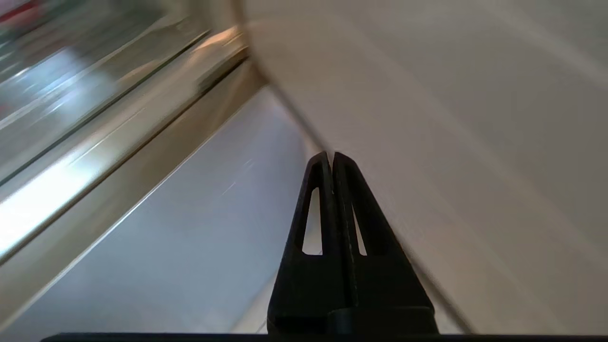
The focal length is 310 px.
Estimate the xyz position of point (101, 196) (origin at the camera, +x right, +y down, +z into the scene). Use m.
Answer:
(-0.235, 0.031, 0.358)

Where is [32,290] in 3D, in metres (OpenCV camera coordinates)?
(-0.272, 0.122, 0.308)

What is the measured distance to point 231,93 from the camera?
42.6cm

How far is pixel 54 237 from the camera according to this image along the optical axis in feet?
1.098

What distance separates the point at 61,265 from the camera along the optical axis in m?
0.320

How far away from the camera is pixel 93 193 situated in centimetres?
36.0

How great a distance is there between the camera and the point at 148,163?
0.379 m

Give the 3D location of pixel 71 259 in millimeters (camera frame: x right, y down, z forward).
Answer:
(-245, 94, 322)

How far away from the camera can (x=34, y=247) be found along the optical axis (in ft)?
1.082

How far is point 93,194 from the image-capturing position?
0.359m

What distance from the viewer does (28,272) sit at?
317 millimetres

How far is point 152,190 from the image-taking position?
0.361 metres
